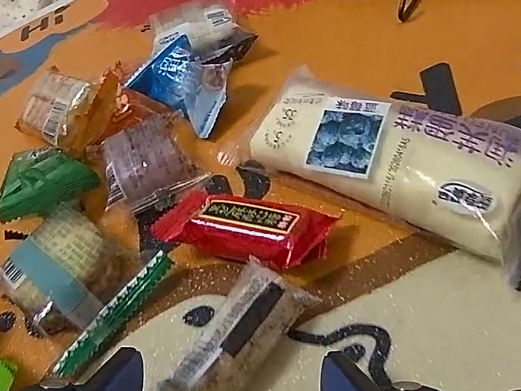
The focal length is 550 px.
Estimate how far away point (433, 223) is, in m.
0.185
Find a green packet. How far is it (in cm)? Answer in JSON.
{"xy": [44, 178], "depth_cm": 25.1}
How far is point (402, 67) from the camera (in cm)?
27.2
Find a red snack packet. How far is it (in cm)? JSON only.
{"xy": [231, 227], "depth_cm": 20.5}
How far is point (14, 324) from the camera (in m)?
0.237
